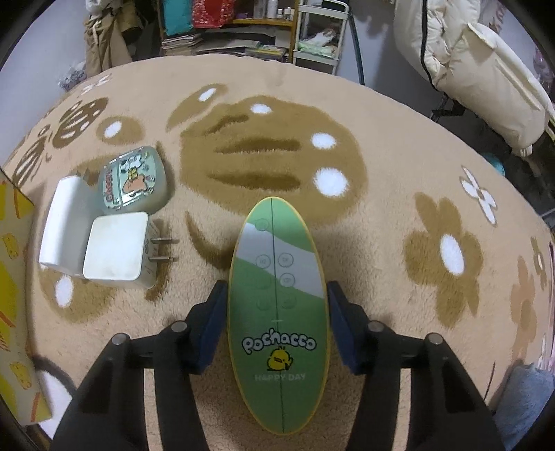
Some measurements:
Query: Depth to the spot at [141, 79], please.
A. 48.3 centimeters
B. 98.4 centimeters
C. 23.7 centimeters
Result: C
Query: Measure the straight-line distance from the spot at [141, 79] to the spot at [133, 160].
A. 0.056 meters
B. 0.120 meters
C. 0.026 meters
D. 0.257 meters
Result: D
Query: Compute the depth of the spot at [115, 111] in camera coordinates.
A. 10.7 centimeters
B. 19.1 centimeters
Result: B
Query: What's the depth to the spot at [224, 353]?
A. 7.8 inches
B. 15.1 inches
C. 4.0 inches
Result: C
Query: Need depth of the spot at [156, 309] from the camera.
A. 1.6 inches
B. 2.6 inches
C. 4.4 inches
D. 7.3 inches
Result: C
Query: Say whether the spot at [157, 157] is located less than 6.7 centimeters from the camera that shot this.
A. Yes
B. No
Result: B
